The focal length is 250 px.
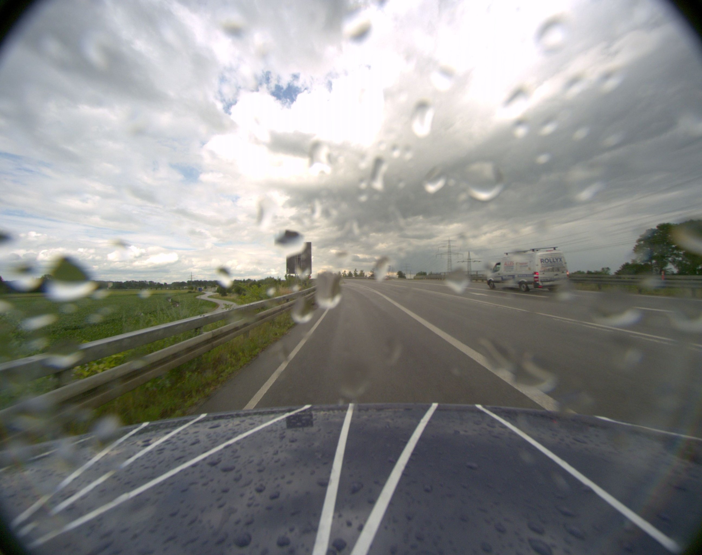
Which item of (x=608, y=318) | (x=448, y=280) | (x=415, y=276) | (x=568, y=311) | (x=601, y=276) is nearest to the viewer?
(x=608, y=318)

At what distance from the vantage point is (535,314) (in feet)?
29.7

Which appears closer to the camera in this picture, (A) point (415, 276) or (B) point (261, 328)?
(B) point (261, 328)

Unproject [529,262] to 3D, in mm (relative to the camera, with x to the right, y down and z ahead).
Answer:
(10865, -1095, 15148)

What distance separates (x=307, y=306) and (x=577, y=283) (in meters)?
14.4

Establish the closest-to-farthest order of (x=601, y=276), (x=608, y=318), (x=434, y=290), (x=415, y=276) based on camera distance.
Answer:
(x=608, y=318) < (x=601, y=276) < (x=434, y=290) < (x=415, y=276)

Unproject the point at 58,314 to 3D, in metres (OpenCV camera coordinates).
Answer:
(-61.81, 7.17, 51.85)

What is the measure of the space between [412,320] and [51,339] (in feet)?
133

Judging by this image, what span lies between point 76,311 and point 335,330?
80.6 meters

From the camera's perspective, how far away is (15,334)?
8581 millimetres

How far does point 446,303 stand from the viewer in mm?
13026

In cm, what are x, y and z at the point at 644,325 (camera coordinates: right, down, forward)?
(789, 123, 665)

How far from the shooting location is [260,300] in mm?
12979

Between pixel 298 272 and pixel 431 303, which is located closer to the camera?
pixel 431 303

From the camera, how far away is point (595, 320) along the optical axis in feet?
24.7

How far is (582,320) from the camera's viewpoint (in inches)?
305

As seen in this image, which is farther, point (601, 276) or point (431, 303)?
point (601, 276)

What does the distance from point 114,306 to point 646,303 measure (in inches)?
3837

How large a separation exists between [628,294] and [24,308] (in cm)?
11755

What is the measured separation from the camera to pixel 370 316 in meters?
10.0

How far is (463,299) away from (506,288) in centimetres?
505

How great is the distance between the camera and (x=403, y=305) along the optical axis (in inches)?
515

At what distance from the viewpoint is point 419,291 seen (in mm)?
21333
